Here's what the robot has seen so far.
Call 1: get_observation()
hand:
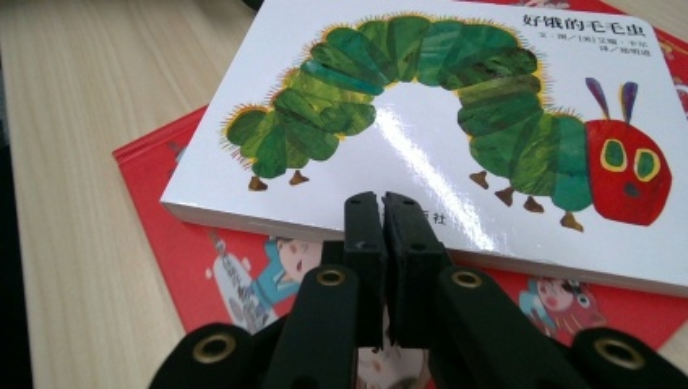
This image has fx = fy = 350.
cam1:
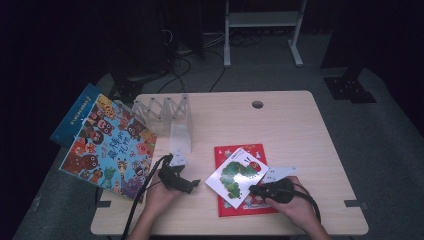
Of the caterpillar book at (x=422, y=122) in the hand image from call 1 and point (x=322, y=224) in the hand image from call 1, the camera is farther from the caterpillar book at (x=422, y=122) in the hand image from call 1.
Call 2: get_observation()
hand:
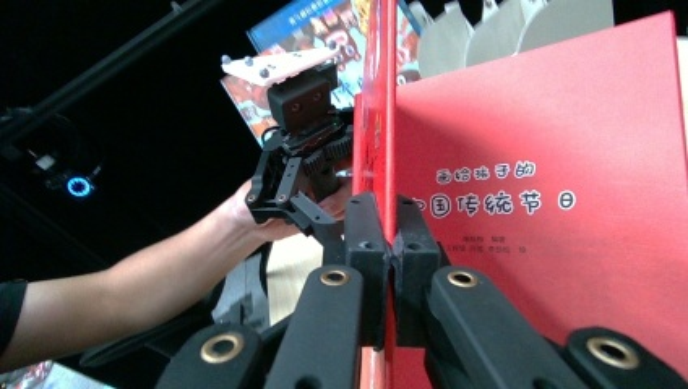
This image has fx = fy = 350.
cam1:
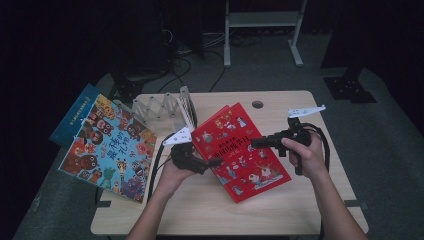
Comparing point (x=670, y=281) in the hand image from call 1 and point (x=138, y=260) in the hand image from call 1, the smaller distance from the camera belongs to point (x=670, y=281) in the hand image from call 1.
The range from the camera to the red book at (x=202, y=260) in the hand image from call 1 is 4.8 in.
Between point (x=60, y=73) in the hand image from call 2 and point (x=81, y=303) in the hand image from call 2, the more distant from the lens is point (x=60, y=73) in the hand image from call 2.
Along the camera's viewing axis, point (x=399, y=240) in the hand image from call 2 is 3.1 in out.
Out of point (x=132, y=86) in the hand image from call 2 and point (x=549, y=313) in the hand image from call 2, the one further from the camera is point (x=132, y=86) in the hand image from call 2.
